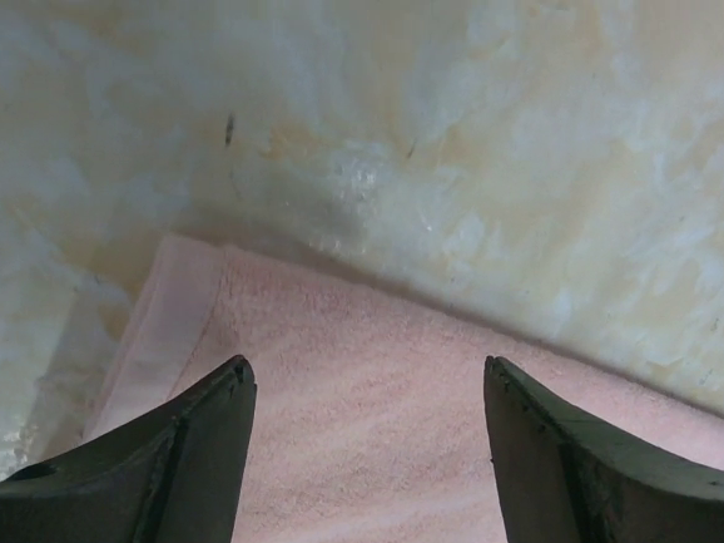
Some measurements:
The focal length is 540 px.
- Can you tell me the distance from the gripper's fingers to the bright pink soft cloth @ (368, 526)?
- About 12.2cm straight-line.
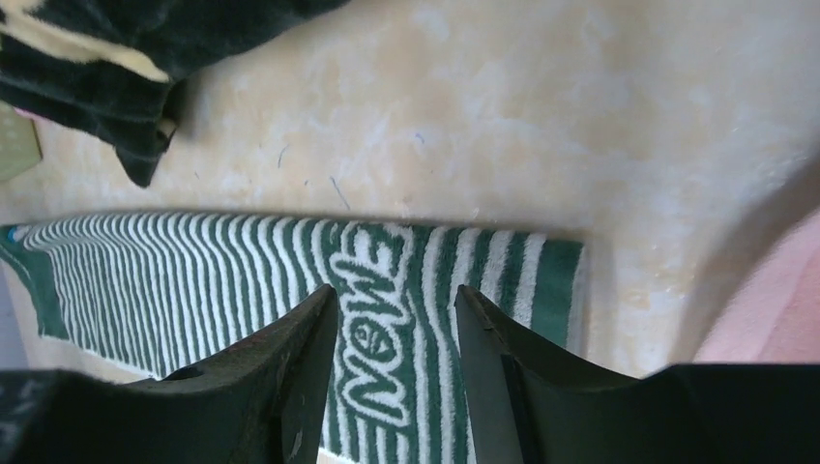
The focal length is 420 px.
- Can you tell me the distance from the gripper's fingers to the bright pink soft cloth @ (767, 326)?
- About 12.3cm straight-line.
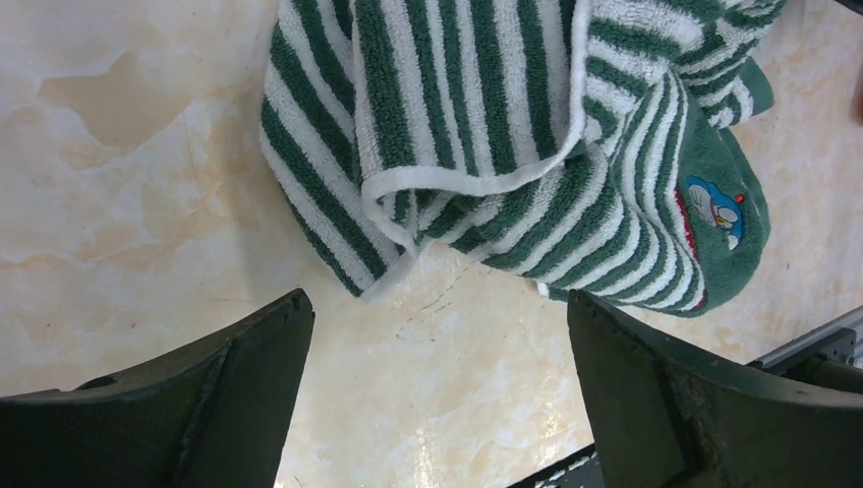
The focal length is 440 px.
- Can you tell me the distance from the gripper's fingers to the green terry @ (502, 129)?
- About 6.1cm straight-line.
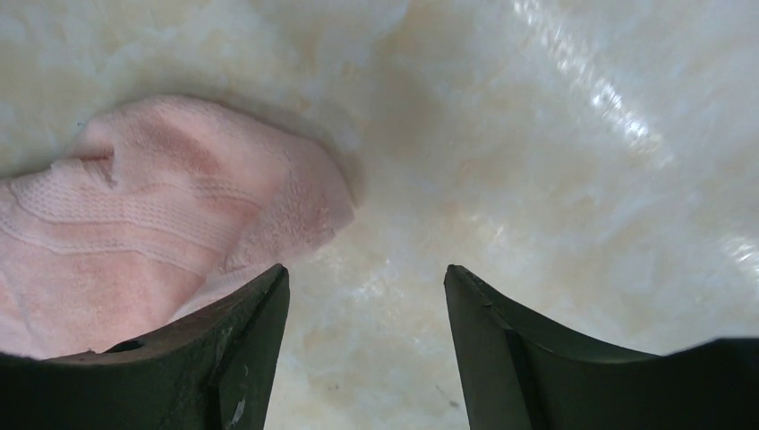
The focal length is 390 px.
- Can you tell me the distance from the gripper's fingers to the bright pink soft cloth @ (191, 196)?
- About 12.3cm straight-line.
